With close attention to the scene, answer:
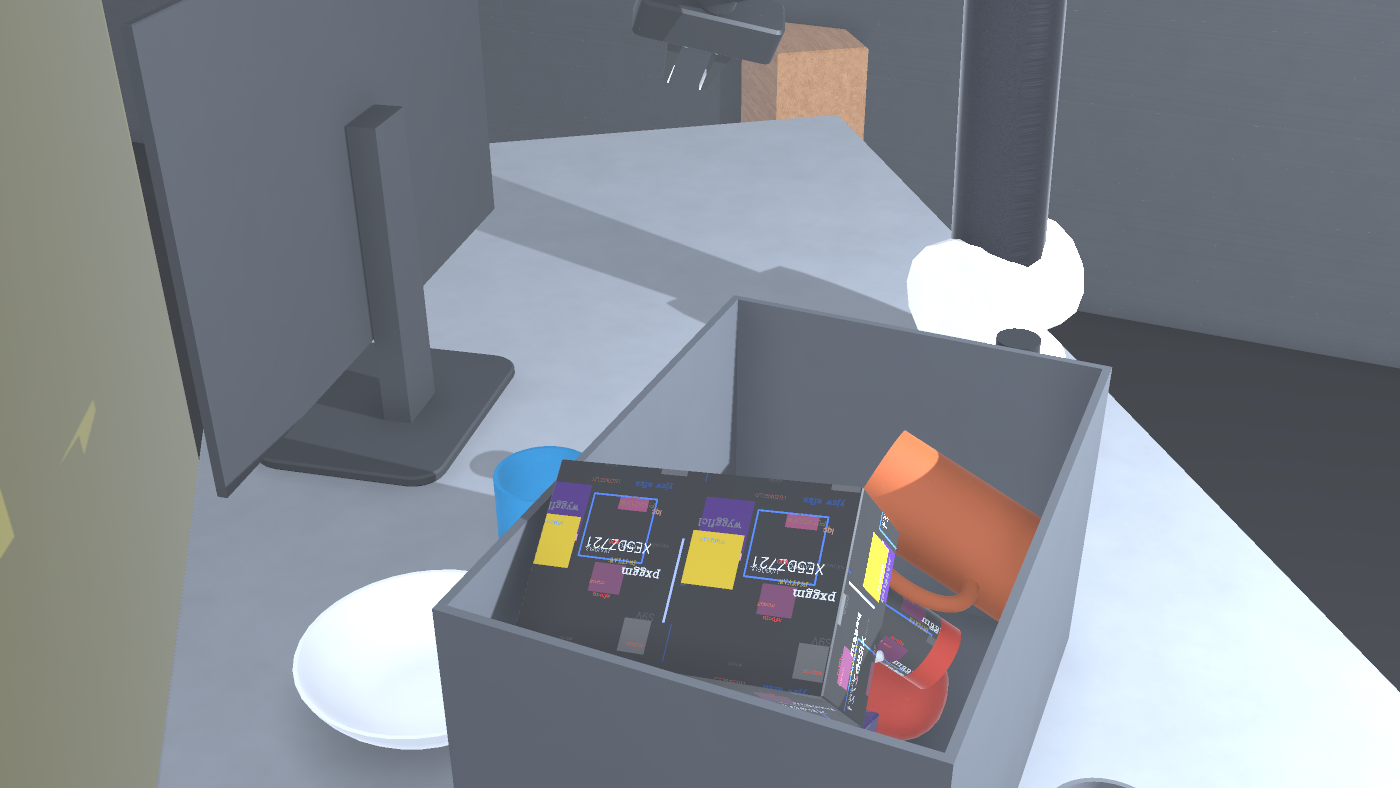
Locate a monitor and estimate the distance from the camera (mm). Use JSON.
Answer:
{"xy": [319, 224], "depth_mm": 1101}

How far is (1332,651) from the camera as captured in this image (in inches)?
39.31

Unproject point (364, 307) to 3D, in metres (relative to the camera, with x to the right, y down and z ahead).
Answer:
(-0.282, -0.073, 1.195)

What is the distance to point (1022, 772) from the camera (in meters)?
0.894

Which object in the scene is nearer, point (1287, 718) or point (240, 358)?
point (1287, 718)

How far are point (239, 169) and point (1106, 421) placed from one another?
760mm

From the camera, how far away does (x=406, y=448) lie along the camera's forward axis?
1216mm

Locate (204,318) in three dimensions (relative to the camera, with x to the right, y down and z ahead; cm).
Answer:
(-33.3, -5.1, 95.6)

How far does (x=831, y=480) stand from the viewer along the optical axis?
102.7 cm

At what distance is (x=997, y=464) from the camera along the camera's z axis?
964 mm

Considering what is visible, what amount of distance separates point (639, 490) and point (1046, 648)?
0.300 metres

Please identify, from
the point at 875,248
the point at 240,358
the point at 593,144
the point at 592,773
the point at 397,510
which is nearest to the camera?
the point at 592,773

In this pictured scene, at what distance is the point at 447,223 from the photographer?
1.352 m

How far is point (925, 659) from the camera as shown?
847mm

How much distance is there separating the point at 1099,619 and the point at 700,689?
0.484 m

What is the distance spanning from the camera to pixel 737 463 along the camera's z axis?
1.055 m

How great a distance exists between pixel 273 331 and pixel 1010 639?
0.607 metres

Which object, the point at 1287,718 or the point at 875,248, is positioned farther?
the point at 875,248
